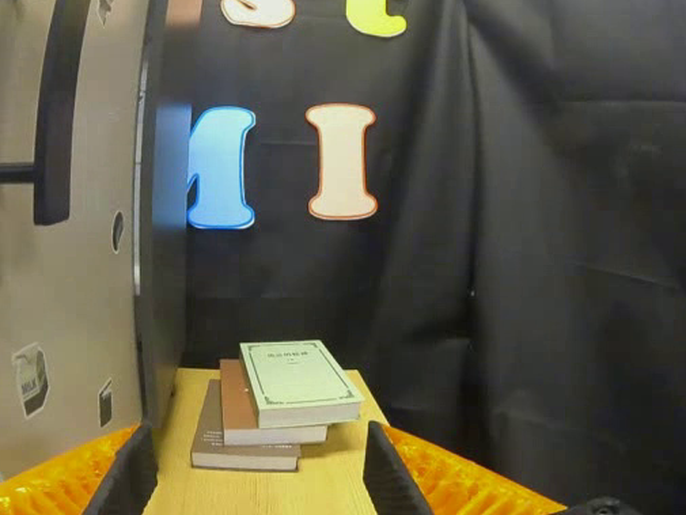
Looking through the camera, the spot at pixel (57, 392) is about 21 centimeters away.
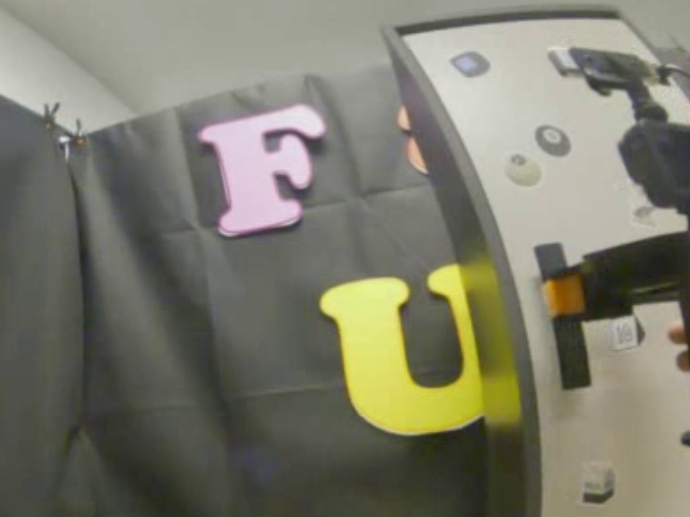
Looking through the camera, the spot at pixel (270, 82) is about 143 centimeters away.
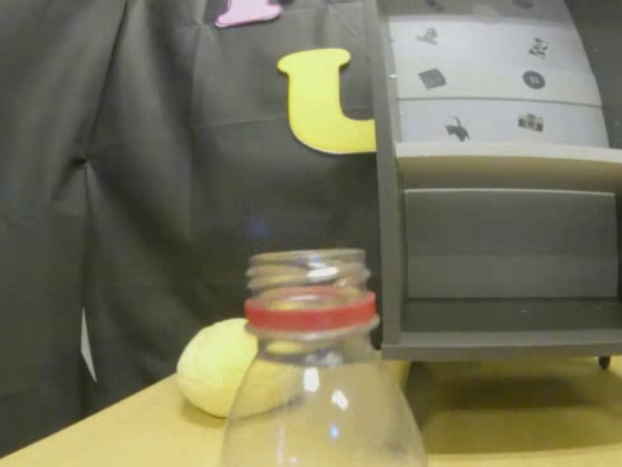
Looking through the camera, the spot at pixel (44, 327) is about 77 centimeters away.
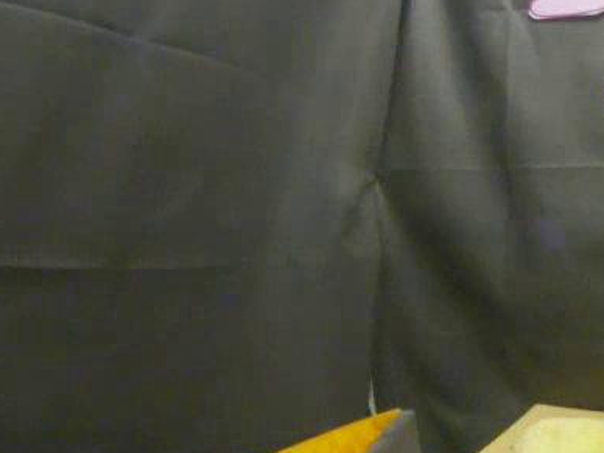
Looking through the camera, the spot at pixel (139, 316) is about 78 centimeters away.
